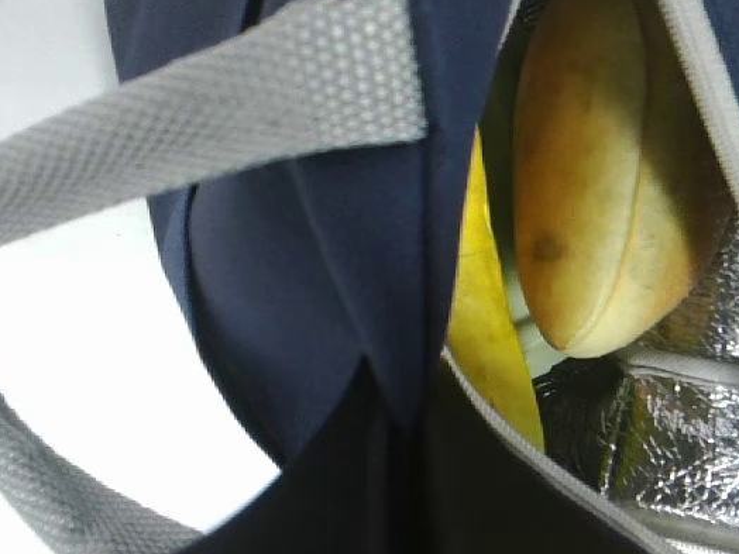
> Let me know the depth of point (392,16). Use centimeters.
Close to 8.6 centimeters.
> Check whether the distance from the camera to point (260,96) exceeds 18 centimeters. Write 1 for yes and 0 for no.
0
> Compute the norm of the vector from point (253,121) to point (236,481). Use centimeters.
Estimated: 24.3 centimeters.
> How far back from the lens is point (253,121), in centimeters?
Estimated at 9.2 centimeters.
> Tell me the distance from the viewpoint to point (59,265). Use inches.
About 10.9 inches from the camera.
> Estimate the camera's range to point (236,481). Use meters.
Roughly 0.305 meters from the viewpoint.
